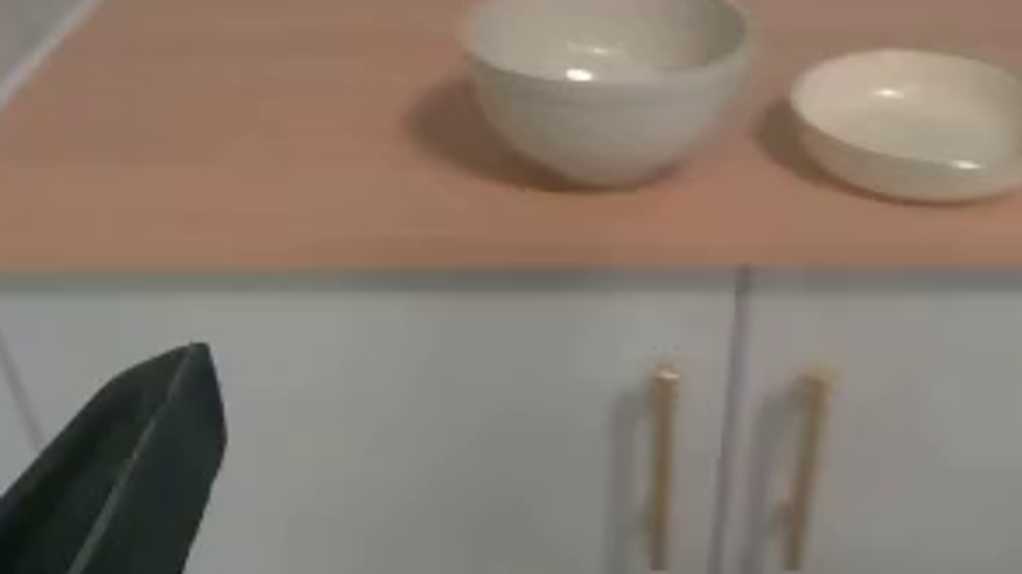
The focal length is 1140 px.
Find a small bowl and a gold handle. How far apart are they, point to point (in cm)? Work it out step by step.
Small bowl: pixel (624, 103), depth ~ 48.1 cm
Gold handle: pixel (813, 386), depth ~ 56.6 cm
Gap in the image plane ~ 15.4 cm
Depth gap = 56.6 - 48.1 = 8.5 cm
Total distance = sqrt(gap in the image plane**2 + depth gap**2) = sqrt(15.4**2 + 8.5**2) = 17.6 cm
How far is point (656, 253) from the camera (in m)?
0.506
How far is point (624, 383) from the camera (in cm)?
56.7
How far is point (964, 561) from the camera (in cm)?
65.5
